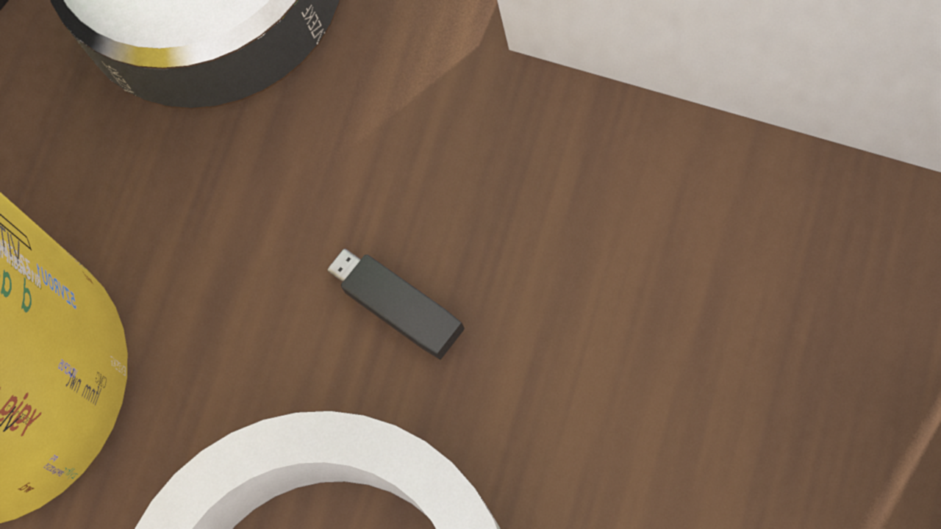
Based on this photo, what's the distance between the point at (x=865, y=199) and the plug located at (x=397, y=303)?
(A) 6.8 centimeters (B) 13.3 centimeters
B

What is the depth value of the plug located at (x=397, y=303)?
(A) 60.6 centimeters (B) 88.8 centimeters (C) 130.1 centimeters (D) 41.4 centimeters
D

What is the depth value of the point at (x=79, y=436)?
(A) 18.5 centimeters (B) 39.8 centimeters (C) 85.6 centimeters
B

Tell me how far into the scene the point at (x=117, y=24) sits, measured from the camera.
(A) 105.7 centimeters (B) 67.0 centimeters (C) 166.9 centimeters (D) 42.4 centimeters
D

What distance is there between the point at (x=79, y=436) and the point at (x=117, y=24)?
(A) 11.7 centimeters (B) 20.3 centimeters
A

What distance is there between the point at (x=517, y=38) and the point at (x=169, y=18)?
(A) 10.0 centimeters (B) 5.6 centimeters
A

What depth would a depth sensor at the camera report for the point at (x=169, y=18)?
(A) 42.3 centimeters (B) 117.3 centimeters (C) 195.3 centimeters (D) 70.4 centimeters
A

